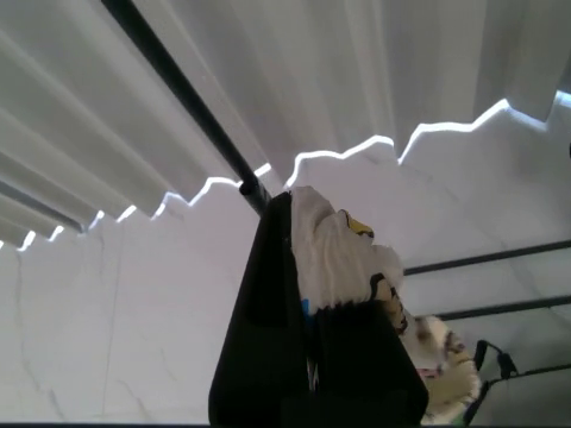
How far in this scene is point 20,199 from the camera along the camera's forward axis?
1398 millimetres

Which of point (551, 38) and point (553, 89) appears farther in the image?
point (553, 89)

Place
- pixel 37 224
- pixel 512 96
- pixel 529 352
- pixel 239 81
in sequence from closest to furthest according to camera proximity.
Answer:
pixel 529 352, pixel 239 81, pixel 512 96, pixel 37 224

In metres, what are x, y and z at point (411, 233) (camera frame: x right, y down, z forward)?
(0.380, 0.060, 1.209)

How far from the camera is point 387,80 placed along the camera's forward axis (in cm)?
119.7

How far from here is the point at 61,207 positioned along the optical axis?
58.49 inches

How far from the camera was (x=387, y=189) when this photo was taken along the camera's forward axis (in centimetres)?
129.2

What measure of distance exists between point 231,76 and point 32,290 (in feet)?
3.954

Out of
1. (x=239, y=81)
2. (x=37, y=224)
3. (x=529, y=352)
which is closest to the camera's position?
(x=529, y=352)

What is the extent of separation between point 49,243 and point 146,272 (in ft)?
1.812

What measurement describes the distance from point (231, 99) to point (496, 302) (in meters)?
0.951

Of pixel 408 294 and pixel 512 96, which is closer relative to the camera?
pixel 408 294

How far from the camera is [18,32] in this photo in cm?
89.1

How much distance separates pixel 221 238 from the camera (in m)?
1.389

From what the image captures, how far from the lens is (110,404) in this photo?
48.39 inches

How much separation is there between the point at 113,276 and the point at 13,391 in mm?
545

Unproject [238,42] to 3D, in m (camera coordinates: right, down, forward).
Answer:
(-0.127, -0.462, 1.036)

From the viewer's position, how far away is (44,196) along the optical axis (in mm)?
1417

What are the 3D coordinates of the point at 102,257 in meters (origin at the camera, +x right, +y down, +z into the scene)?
(-0.728, 0.173, 1.497)

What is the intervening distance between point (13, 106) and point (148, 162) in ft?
1.492

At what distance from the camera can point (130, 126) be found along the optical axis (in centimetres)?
124.4

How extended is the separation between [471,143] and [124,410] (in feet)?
4.615

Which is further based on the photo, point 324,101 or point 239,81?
point 324,101
